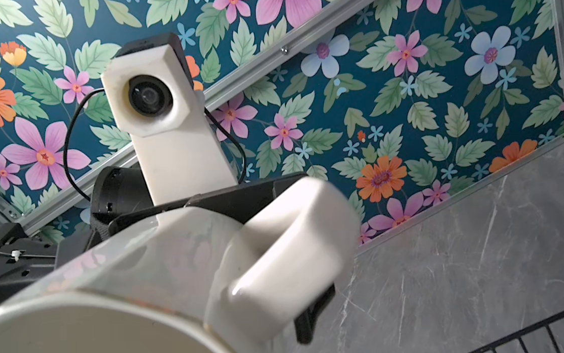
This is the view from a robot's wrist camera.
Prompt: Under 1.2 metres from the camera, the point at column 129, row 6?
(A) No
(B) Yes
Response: B

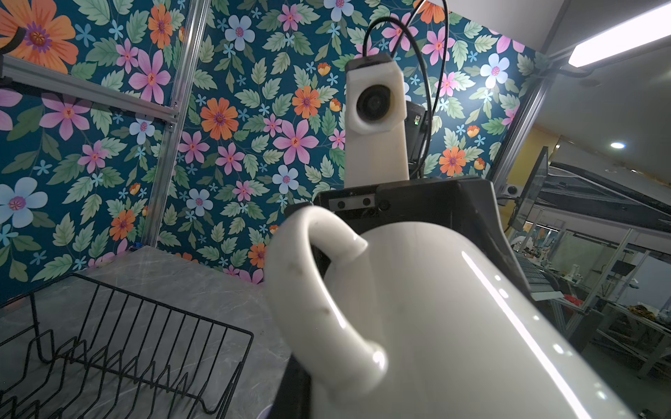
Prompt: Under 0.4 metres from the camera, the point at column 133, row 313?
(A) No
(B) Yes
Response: A

